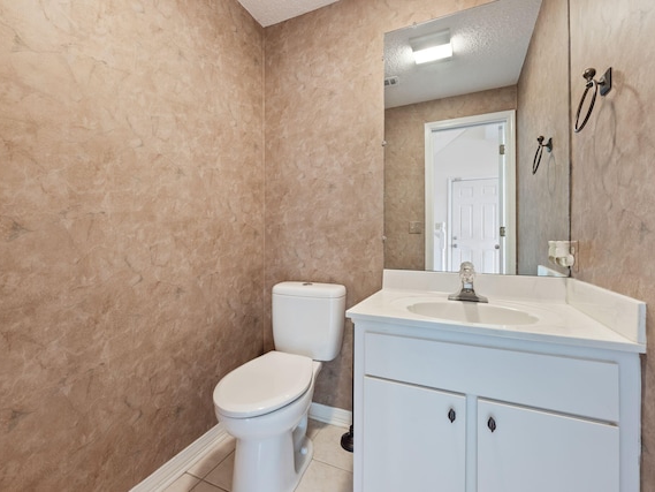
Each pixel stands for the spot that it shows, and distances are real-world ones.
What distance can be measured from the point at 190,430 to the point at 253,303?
70 centimetres

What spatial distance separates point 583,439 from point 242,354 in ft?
4.86

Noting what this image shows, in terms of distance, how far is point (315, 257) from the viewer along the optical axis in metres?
1.75

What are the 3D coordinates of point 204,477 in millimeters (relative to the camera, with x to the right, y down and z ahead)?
(-555, 1038, 1314)

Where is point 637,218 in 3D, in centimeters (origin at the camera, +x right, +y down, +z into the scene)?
(75, -7, 75)

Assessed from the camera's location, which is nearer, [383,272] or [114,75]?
[114,75]

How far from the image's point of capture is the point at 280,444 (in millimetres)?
1206

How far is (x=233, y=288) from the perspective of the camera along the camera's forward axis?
5.37ft

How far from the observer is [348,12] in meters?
1.65

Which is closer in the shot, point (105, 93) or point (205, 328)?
point (105, 93)

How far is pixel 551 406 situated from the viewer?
0.83 meters

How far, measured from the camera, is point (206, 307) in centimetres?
147

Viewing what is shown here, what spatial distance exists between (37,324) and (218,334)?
775 mm

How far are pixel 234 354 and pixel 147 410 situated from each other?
507 mm

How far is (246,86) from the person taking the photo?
5.70 ft

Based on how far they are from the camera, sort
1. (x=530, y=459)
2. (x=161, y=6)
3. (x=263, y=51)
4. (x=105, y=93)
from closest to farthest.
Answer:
(x=530, y=459)
(x=105, y=93)
(x=161, y=6)
(x=263, y=51)

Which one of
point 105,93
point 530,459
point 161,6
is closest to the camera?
point 530,459

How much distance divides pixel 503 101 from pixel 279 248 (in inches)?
53.9

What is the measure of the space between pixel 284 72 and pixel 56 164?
4.44 ft

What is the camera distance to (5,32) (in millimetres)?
790

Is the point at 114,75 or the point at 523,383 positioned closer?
the point at 523,383

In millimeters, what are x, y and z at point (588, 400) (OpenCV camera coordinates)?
(676, 401, 800)

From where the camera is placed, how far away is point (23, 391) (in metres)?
0.83
